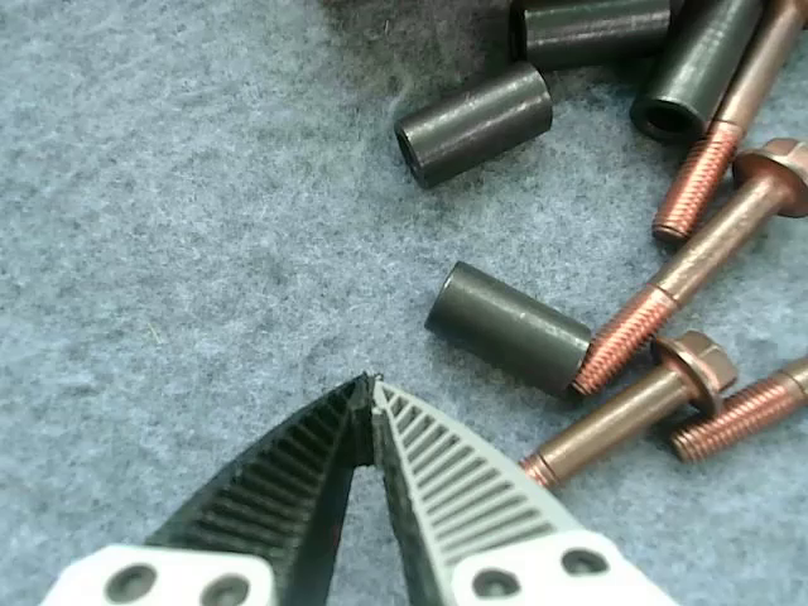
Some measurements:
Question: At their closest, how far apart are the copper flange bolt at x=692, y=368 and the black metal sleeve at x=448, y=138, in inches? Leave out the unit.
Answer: 2.1

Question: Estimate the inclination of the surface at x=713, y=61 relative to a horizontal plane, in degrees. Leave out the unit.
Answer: 11

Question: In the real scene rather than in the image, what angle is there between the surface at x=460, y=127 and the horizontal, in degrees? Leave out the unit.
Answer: 8

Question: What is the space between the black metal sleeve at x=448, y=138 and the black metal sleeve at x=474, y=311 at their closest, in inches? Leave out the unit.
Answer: 0.8

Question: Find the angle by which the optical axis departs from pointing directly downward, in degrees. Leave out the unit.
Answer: 7

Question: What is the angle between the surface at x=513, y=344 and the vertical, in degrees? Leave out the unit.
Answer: 68

